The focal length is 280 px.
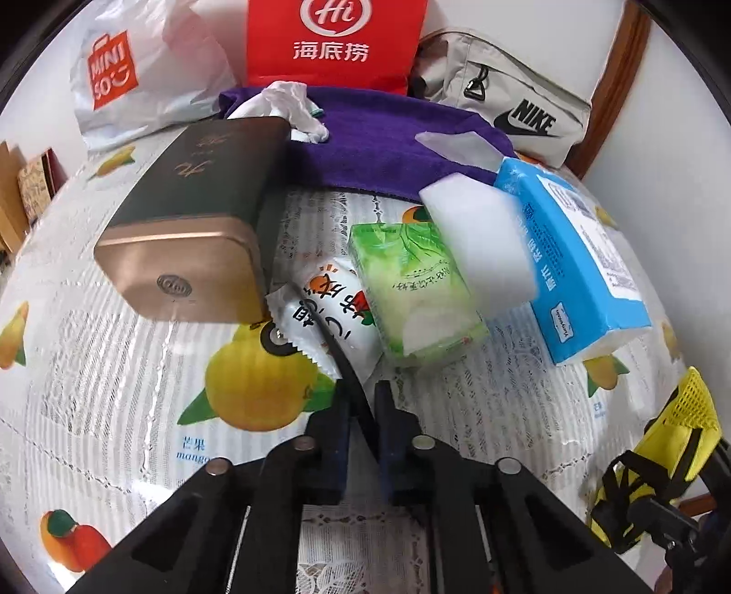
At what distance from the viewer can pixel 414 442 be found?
3.06 inches

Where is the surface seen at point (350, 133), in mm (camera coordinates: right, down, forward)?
(-12, -201, 259)

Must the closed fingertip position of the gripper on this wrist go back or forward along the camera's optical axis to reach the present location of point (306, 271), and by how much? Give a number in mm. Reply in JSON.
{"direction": "forward", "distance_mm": 25}

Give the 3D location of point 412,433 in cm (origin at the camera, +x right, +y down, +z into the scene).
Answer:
(1.7, 3.8, 8.5)

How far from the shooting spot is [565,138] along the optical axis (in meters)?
0.319

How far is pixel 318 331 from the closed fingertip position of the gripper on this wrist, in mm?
35

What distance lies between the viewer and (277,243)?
0.546ft

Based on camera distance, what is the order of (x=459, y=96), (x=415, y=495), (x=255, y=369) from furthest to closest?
(x=459, y=96), (x=255, y=369), (x=415, y=495)

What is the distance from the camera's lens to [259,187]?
0.105 m

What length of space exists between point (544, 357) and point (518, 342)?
0.024m

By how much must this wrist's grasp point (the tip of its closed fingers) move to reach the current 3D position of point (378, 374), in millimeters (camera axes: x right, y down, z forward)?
(9, -7, 4)

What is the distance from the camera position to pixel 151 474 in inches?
3.42

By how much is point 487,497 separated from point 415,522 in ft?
0.187

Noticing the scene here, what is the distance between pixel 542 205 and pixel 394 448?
177 millimetres

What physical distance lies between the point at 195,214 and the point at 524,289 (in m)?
0.148

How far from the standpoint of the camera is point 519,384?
5.61 inches

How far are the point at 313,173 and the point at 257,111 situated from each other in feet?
0.311

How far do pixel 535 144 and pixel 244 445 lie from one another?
1.763 feet

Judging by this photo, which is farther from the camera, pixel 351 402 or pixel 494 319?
pixel 494 319

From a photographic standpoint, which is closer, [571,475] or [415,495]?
[415,495]

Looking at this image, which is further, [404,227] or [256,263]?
[404,227]

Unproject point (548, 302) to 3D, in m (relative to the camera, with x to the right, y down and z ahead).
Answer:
(0.124, -0.010, 0.157)

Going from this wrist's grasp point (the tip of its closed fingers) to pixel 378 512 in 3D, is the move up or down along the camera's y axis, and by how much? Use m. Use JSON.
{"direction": "down", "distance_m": 0.050}

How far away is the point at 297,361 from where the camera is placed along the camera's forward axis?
0.430ft

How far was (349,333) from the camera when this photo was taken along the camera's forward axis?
13.6 cm

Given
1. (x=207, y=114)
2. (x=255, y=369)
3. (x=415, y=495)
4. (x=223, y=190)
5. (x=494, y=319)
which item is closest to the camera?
(x=415, y=495)

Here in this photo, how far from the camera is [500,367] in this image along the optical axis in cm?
14.7
